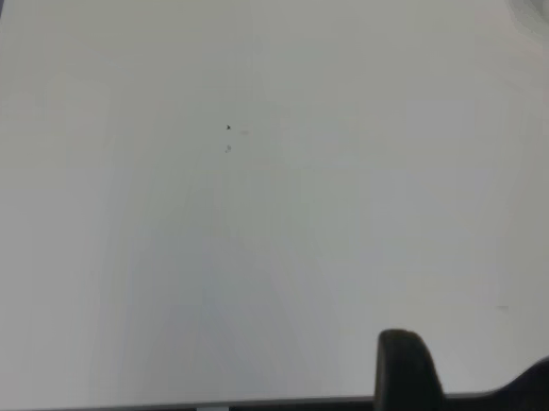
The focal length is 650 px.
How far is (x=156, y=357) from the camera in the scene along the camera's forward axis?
0.478 meters

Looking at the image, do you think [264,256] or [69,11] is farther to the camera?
[69,11]

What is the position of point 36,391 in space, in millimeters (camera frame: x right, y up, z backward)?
(-171, -135, -470)

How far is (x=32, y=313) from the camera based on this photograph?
498 millimetres

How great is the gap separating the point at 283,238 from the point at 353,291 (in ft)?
0.231

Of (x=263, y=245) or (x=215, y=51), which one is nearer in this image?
(x=263, y=245)

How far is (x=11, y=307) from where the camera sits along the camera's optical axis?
1.643 feet

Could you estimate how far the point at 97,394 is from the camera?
0.468 m

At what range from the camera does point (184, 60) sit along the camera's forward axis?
605mm

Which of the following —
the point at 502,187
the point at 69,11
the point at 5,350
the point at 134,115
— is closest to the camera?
the point at 5,350

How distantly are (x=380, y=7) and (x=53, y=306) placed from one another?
1.304 feet

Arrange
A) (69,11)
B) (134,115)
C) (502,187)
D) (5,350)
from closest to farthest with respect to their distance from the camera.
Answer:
(5,350) < (502,187) < (134,115) < (69,11)

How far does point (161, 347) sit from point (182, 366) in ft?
0.072

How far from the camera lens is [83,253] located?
51.9 centimetres

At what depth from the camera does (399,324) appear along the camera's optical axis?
484 mm

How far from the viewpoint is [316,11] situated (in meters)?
0.627

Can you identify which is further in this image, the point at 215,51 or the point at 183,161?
the point at 215,51

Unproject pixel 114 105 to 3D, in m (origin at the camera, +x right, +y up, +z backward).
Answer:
(-0.142, 0.089, -0.584)

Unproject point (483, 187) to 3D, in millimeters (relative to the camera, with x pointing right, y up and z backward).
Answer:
(171, 15, -535)

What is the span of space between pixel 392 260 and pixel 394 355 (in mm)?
403

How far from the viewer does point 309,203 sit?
533 millimetres

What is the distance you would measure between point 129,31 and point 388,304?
352 millimetres

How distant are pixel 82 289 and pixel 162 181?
0.361ft
